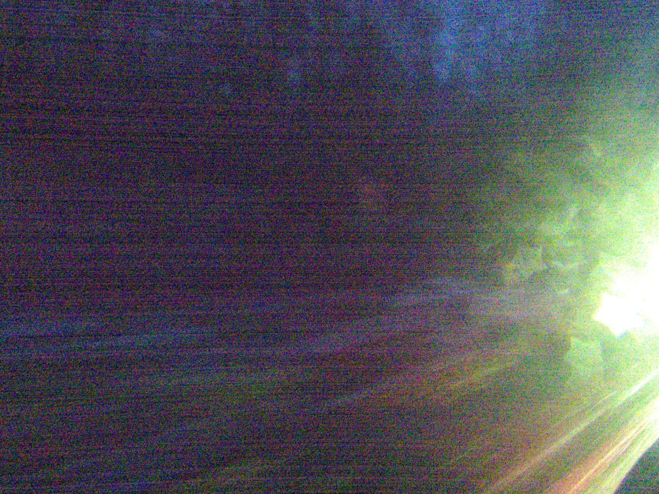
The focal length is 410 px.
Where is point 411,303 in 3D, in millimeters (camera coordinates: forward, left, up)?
(6847, -1370, -906)

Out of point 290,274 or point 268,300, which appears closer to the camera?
point 268,300

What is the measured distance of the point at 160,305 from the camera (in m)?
4.83

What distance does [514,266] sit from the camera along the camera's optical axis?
1089cm

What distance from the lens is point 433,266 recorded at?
379 inches

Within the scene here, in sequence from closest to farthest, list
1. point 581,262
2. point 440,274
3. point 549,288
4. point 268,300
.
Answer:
point 268,300
point 549,288
point 440,274
point 581,262

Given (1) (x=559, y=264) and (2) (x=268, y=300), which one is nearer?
(2) (x=268, y=300)

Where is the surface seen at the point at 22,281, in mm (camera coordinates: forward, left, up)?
(5024, 3724, -405)

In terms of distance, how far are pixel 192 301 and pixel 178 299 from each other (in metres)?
0.17

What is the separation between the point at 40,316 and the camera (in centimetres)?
392

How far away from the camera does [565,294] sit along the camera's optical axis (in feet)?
25.1

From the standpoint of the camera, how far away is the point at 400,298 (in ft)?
23.1

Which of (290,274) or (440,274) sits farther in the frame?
(440,274)

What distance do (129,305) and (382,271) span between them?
4775mm

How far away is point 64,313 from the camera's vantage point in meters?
4.09

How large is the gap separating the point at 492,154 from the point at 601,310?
225 inches

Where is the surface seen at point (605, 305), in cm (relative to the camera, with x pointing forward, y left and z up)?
(755, -514, -104)

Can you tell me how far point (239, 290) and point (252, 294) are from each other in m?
0.23

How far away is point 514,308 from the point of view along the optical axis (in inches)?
280

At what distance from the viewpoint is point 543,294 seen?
25.8 feet

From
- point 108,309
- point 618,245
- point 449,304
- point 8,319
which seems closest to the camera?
point 8,319

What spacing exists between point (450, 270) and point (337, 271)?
3387 mm

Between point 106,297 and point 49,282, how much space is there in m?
0.73
